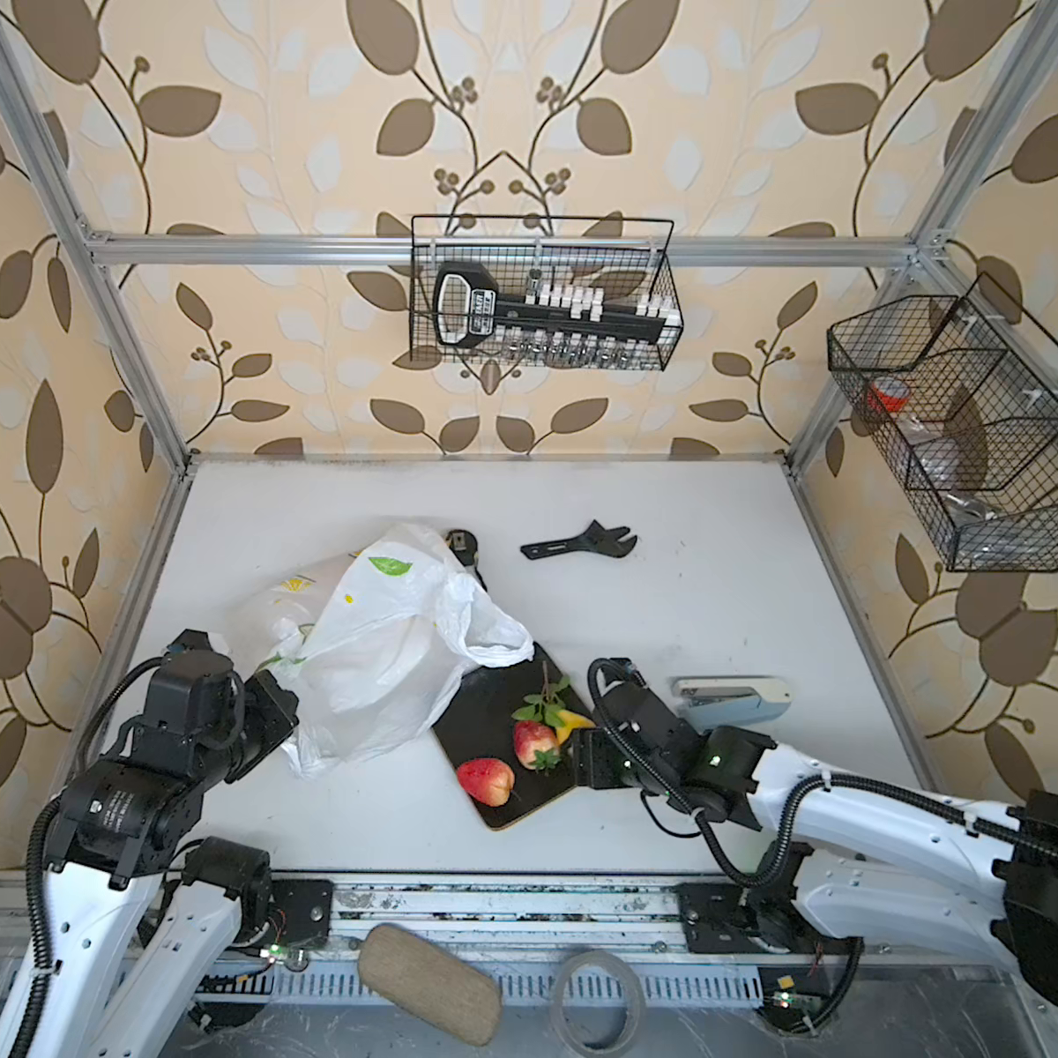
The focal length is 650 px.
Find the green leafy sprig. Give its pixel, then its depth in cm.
(547, 705), 85.8 cm
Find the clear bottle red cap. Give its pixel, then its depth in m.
(964, 510), 0.731 m
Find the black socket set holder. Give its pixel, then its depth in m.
(470, 305), 0.855 m
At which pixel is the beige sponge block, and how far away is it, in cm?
(409, 970), 68.9 cm
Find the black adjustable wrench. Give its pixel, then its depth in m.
(615, 542), 1.095 m
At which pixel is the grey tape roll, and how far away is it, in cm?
(631, 986), 72.2 cm
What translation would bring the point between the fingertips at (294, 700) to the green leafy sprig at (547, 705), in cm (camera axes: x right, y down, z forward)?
30.3, 4.3, 13.3
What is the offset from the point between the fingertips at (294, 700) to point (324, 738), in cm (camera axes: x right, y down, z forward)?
2.4, 6.0, 5.4
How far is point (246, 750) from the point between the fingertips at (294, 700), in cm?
13.6
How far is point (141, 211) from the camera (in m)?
0.913
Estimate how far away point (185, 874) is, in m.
0.649
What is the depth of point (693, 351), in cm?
108.8
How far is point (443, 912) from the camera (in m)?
0.768
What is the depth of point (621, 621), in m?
1.082
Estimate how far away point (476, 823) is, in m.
0.820
